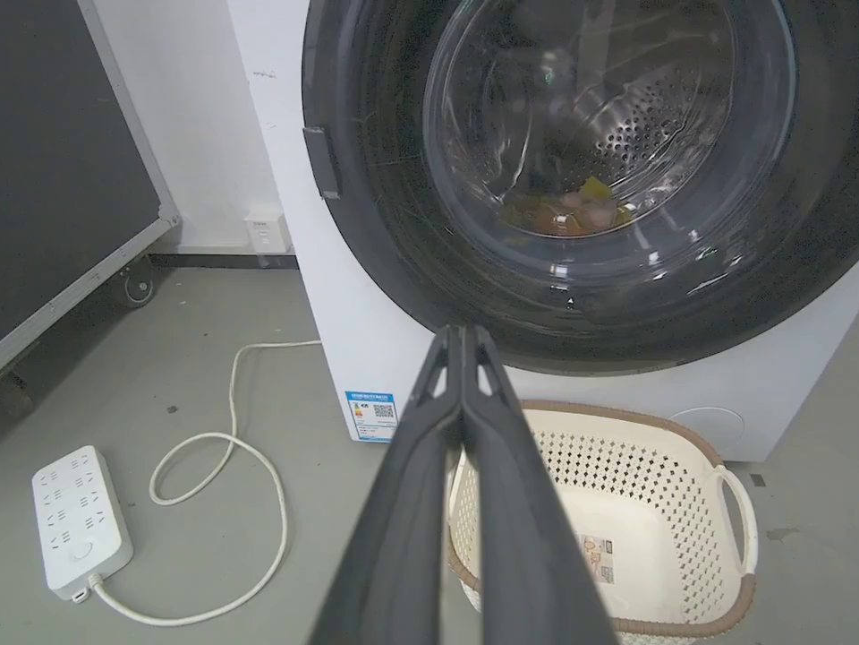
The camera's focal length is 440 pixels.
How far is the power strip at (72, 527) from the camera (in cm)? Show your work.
Physical size: about 11.0 cm
Opposite edges: (40, 538), (120, 512)
Size in the image = sqrt((120 - 40)^2 + (538 - 512)^2) = 84 px
Depth = focal length * physical size / size in the image = 440 * 11.0 / 84 = 57.6 cm
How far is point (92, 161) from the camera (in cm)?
87.0
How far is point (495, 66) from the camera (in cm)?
38.2
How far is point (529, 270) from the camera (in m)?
0.480
